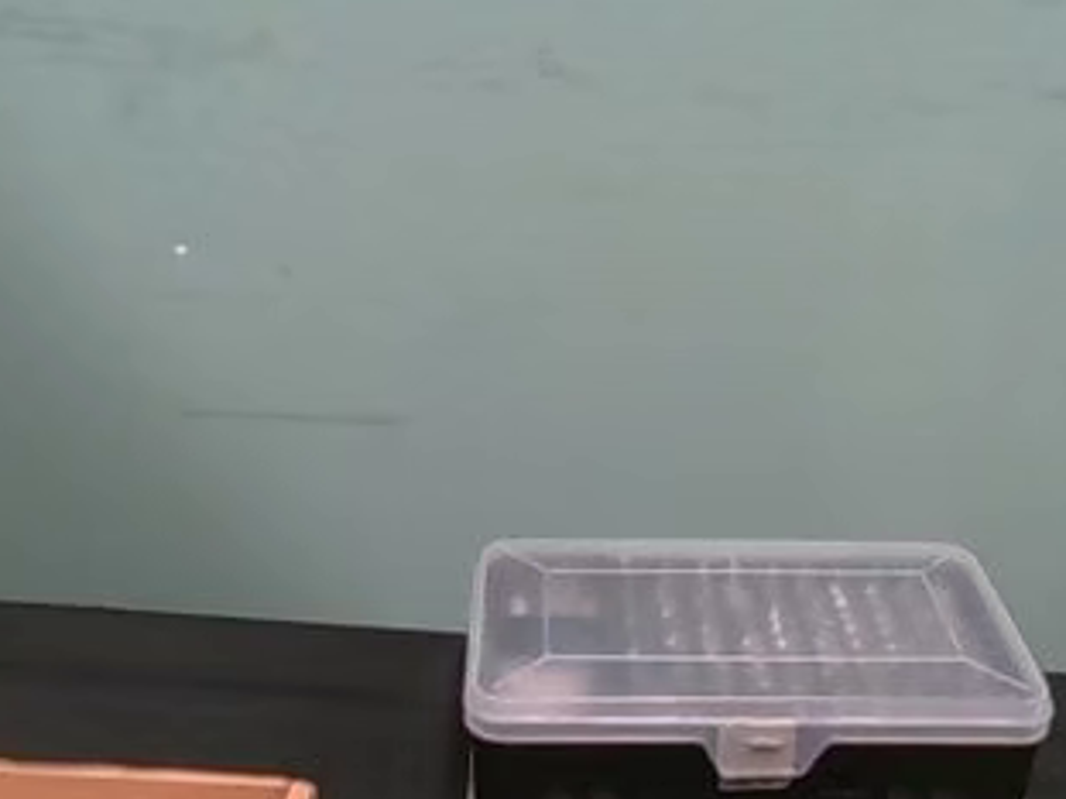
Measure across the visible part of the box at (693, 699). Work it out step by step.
Physical size ~ 15.5 cm
Edges: (464, 699), (1050, 699)
Size in the image = 1050 - 464 = 586 px
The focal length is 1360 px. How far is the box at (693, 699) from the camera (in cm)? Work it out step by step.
Depth = focal length * physical size / size in the image = 1360 * 15.5 / 586 = 36.0 cm
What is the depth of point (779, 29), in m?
0.600
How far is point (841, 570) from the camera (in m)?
0.411
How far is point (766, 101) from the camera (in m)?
0.617
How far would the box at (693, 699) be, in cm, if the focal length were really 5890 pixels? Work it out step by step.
Depth = focal length * physical size / size in the image = 5890 * 15.5 / 586 = 155.8 cm
